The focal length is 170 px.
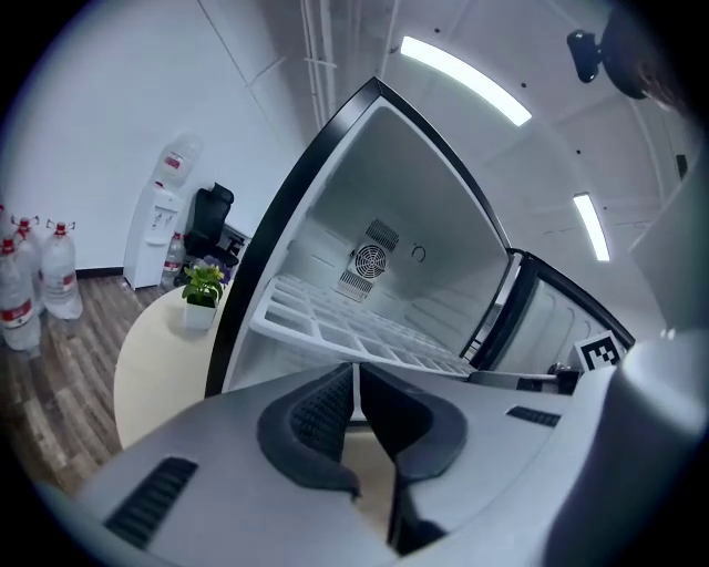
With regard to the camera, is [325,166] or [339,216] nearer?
[325,166]

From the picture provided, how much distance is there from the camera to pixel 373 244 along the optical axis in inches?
15.41

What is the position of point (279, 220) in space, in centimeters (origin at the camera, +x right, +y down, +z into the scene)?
(-6.5, -5.4, 13.3)

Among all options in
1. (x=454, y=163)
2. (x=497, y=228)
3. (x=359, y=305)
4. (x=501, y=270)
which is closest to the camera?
(x=454, y=163)

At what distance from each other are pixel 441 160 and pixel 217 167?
223.8 cm

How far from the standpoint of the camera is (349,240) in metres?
0.370

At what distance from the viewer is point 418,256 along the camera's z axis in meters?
0.444

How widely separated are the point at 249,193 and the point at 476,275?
9.053 ft

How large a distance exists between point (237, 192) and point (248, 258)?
8.171ft

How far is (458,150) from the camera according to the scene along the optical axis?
7.056ft

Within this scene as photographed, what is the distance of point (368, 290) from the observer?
422mm

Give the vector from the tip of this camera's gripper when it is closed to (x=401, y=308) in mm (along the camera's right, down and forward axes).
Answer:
(128, 22, 363)

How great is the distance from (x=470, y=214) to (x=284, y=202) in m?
0.275

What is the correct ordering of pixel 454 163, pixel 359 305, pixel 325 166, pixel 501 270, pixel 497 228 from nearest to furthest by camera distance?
pixel 325 166
pixel 454 163
pixel 497 228
pixel 501 270
pixel 359 305

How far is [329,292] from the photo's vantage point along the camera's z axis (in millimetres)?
387

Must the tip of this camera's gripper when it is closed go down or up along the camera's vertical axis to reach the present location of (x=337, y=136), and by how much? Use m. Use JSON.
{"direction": "up", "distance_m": 0.189}

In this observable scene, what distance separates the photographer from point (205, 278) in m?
0.265

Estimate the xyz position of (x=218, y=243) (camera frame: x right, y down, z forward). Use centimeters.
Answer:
(-175.9, -51.2, 178.6)

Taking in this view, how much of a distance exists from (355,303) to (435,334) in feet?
0.687

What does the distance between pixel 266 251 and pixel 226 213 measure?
222.9cm

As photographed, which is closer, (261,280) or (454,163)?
(261,280)

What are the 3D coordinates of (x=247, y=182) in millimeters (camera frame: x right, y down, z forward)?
(-1457, -1370, 1845)

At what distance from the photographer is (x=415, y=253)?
438 mm

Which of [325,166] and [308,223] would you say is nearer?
[325,166]

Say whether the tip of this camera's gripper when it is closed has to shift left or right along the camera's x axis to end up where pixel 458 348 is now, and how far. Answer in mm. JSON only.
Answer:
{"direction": "right", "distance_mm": 206}

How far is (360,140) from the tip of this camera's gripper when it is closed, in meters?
0.259

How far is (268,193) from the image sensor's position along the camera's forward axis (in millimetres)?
2394
